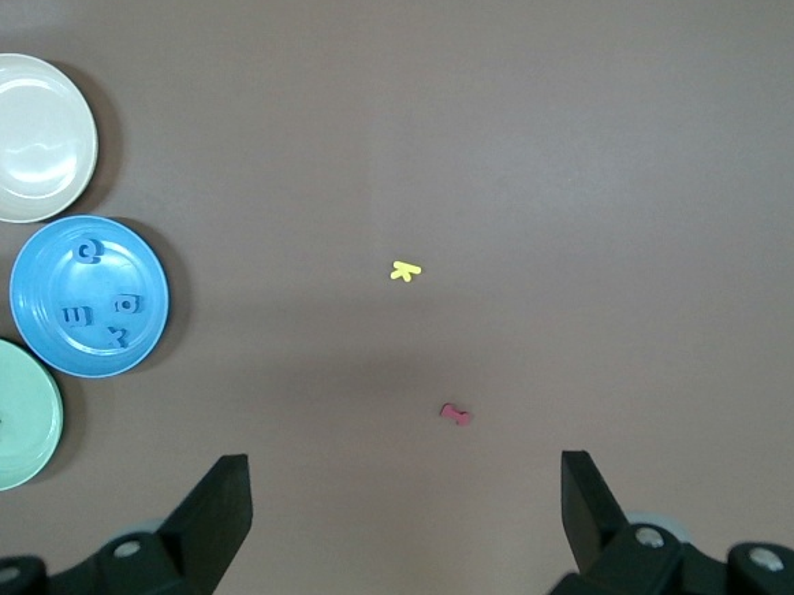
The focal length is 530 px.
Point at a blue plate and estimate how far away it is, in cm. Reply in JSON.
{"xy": [89, 297], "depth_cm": 65.8}
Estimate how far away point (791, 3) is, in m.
0.586
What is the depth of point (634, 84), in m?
0.603
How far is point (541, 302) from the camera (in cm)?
63.1
